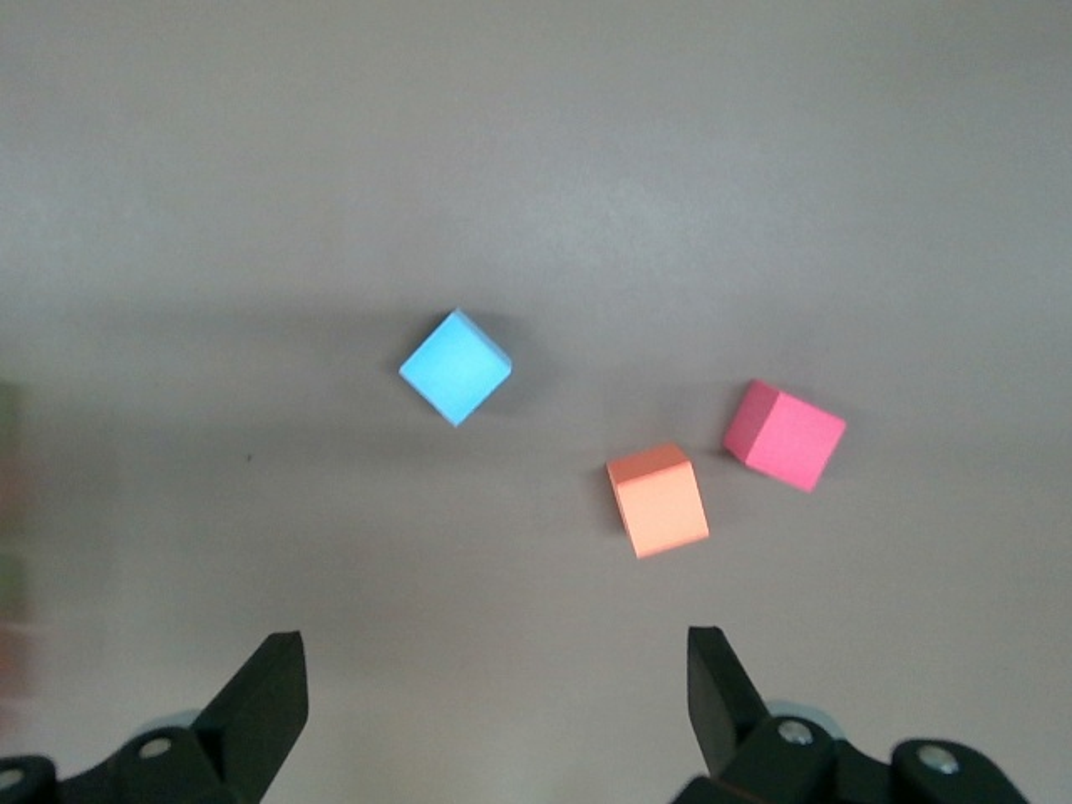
<question>width of the pink cube near [788, 439]?
Options: 4 centimetres | 2 centimetres | 8 centimetres | 1 centimetre</question>
<answer>8 centimetres</answer>
<question>Planning a pinch grasp: is the blue cube near [456, 369] narrower than the 10 centimetres finger gap?
Options: No | Yes</question>
<answer>Yes</answer>
<question>check: width of the neighbour cube near [654, 481] < 4.7 centimetres?
Options: No | Yes</question>
<answer>No</answer>
